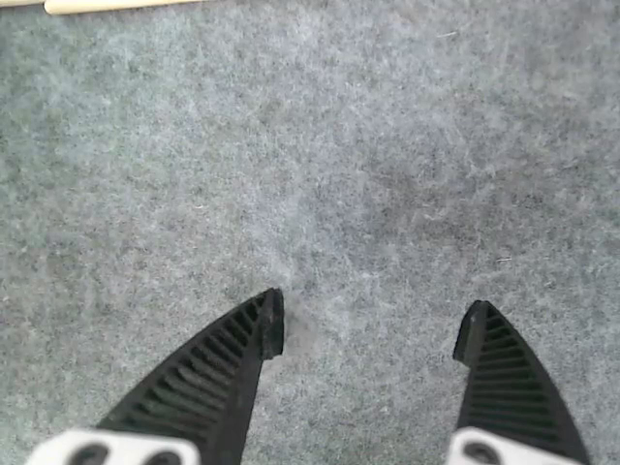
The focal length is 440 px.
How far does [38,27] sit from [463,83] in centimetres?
17.8

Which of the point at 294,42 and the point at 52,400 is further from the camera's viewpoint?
the point at 52,400

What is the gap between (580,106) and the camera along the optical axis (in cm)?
17.6

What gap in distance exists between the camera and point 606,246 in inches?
7.17

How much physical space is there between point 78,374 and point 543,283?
0.683 feet

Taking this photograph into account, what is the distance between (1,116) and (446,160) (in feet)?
0.624

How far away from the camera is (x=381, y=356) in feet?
0.626

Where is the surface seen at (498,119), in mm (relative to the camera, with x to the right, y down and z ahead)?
(73, -46, 178)

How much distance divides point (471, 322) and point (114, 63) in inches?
6.71

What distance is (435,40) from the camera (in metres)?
0.176

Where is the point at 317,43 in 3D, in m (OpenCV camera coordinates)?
(-0.001, -0.077, 0.178)

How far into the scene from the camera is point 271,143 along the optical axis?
0.602ft

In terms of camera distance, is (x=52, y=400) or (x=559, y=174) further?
(x=52, y=400)

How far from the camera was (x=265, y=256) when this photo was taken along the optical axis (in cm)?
18.9

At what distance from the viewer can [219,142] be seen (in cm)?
18.4

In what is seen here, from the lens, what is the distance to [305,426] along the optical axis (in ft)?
0.643

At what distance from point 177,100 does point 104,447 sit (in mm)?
146

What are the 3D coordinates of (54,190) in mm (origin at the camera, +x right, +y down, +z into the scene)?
(-114, -18, 190)

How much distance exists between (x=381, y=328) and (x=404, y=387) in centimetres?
2.9

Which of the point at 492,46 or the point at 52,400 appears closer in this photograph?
the point at 492,46

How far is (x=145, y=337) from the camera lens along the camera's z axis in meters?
0.195
